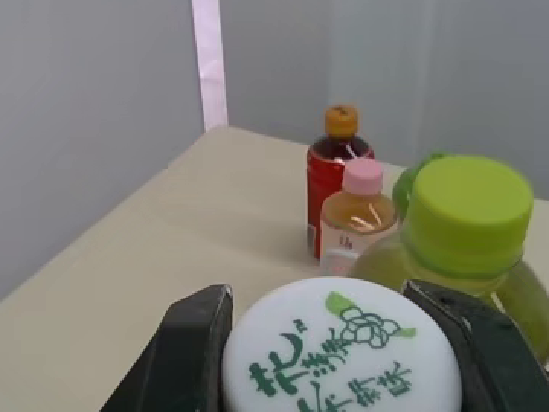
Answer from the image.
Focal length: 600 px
Estimate the distance between the camera and pixel <308, 8>. Tell me briefly. -> Looks like 87 cm.
Estimate the camera's range to pixel <452, 299>. Tell me briefly. -> Roughly 9 cm.
Is it pixel <401, 92> or pixel <337, 315> that's farther from the camera? Tell me briefly. -> Pixel <401, 92>, it's more distant.
How much distance lies between pixel <401, 92> and pixel <452, 299>, point to point? Tell me briefly. -> They're about 88 cm apart.
Roughly how far is pixel <337, 315> from pixel <452, 272> in the actual scene? Tell me briefly. -> Close to 5 cm.
Please report the distance between the lens and pixel <406, 376>. Tell me briefly. -> Estimated at 7 cm.
Guess how far pixel <452, 272> is from the lens. Tell me briefly. -> That's 13 cm.
